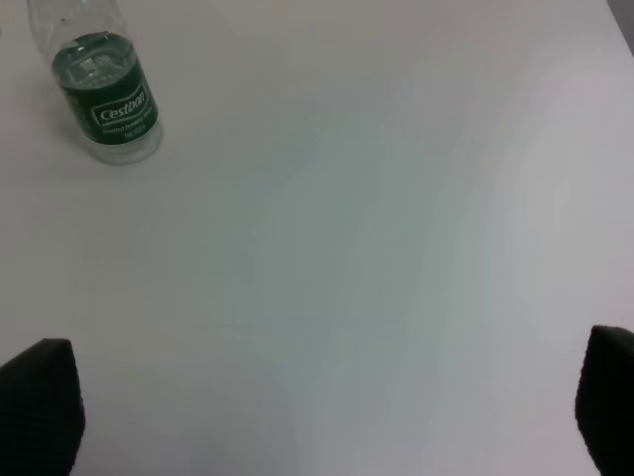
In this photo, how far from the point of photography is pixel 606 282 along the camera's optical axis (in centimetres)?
36.6

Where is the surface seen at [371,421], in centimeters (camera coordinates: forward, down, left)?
(32.0, 9.6, -3.1)

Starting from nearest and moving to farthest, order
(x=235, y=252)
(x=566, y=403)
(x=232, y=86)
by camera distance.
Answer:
(x=566, y=403), (x=235, y=252), (x=232, y=86)

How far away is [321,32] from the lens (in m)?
0.531

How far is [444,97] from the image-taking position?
1.551 ft

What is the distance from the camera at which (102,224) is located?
0.410m

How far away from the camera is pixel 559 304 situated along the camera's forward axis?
0.358m

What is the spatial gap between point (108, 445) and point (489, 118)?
34.3 centimetres

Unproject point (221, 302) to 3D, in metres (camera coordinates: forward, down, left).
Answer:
(0.369, 0.038, 0.058)

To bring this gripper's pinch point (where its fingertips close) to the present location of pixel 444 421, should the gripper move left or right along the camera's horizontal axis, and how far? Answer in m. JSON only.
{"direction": "right", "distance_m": 0.064}

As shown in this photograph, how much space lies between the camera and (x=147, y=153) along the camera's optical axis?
1.412ft

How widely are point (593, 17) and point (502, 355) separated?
0.349m

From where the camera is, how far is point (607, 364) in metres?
0.112

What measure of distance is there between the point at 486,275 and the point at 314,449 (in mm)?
151

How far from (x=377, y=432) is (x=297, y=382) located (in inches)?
2.04

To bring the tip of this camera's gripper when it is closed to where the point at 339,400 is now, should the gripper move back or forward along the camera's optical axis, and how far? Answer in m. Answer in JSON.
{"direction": "forward", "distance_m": 0.209}

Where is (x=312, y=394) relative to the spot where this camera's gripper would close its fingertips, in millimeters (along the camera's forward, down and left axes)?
(212, 54, 6)

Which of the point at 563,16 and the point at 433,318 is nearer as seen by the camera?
the point at 433,318

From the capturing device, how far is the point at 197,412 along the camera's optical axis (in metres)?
0.328

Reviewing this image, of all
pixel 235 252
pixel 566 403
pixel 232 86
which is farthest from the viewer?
pixel 232 86

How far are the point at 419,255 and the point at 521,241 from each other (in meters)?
0.067

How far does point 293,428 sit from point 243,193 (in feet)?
0.566

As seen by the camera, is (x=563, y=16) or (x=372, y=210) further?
(x=563, y=16)

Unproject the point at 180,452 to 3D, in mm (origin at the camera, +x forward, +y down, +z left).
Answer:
(315, 110, 70)

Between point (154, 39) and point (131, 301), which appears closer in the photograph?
point (131, 301)

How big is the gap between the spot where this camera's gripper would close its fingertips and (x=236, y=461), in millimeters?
214

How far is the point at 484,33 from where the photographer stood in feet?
1.706
